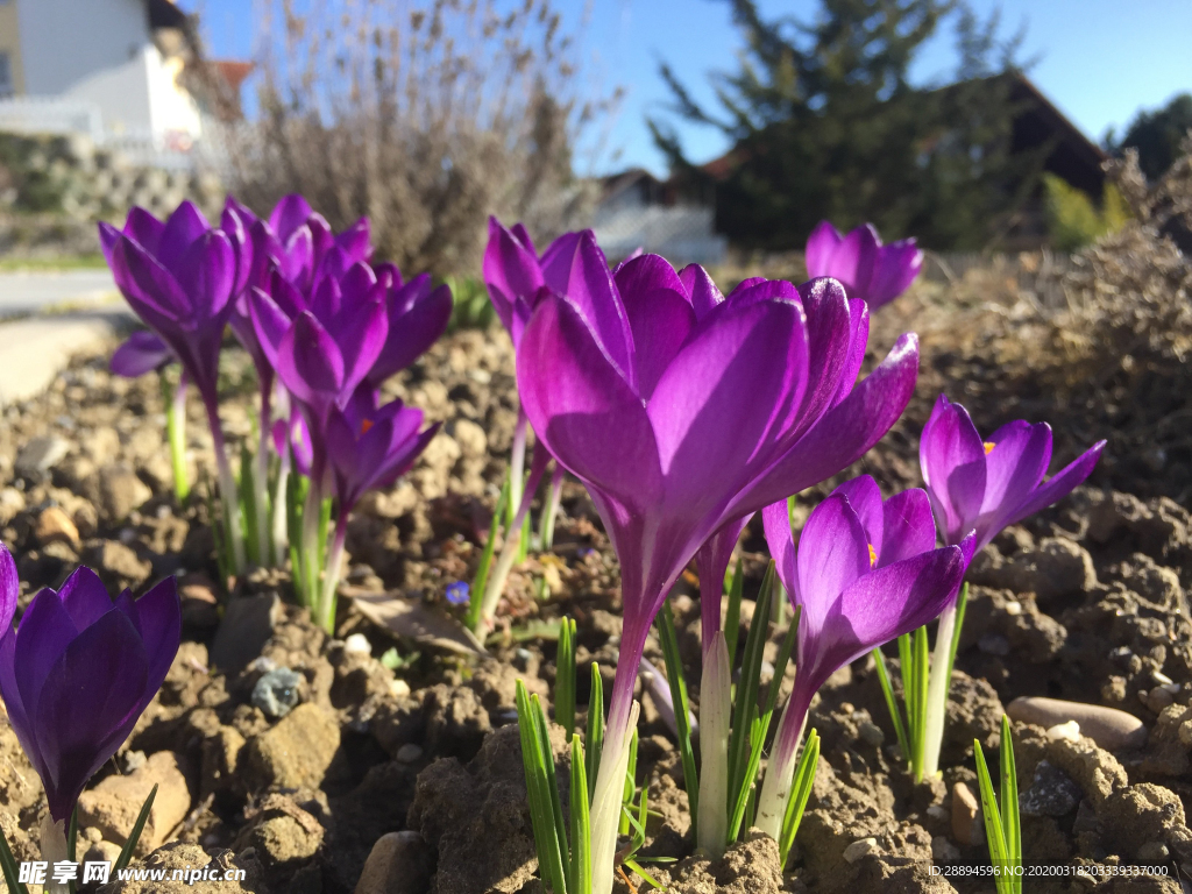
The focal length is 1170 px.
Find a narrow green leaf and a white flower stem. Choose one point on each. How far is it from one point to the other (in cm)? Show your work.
Narrow green leaf: pixel (749, 689), depth ≈ 25.2 cm
White flower stem: pixel (715, 747), depth ≈ 24.0 cm
Difference across the image ≈ 1.3 cm
Depth difference = 25.2 − 24.0 = 1.2 cm
Total distance = √(difference across the image² + depth difference²) = √(1.3² + 1.2²) = 1.8 cm
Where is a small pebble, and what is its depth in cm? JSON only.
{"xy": [1084, 715], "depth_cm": 31.7}
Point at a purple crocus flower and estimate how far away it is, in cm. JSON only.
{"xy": [850, 597], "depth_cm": 22.1}
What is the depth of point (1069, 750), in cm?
28.6
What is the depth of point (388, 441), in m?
0.338
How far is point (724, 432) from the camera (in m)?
0.186
